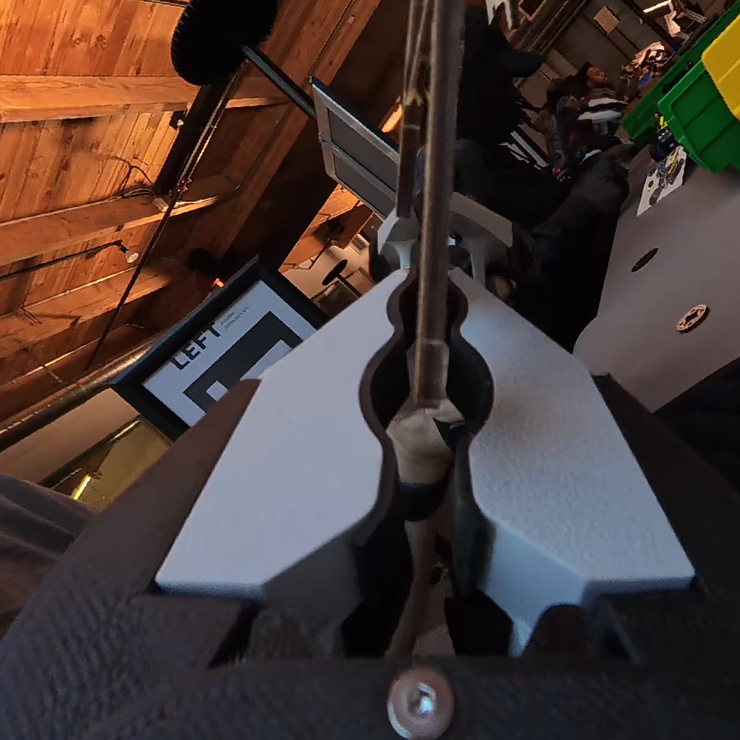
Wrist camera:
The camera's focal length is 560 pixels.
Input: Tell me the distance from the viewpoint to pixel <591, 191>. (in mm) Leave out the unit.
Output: 910
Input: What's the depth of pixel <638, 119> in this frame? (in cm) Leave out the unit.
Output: 125.1
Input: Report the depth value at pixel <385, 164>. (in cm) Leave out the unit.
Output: 62.9
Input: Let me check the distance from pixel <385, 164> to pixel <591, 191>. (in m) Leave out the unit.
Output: 0.471
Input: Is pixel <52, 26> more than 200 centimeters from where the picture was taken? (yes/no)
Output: yes
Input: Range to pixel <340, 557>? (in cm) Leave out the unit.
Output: 7.2
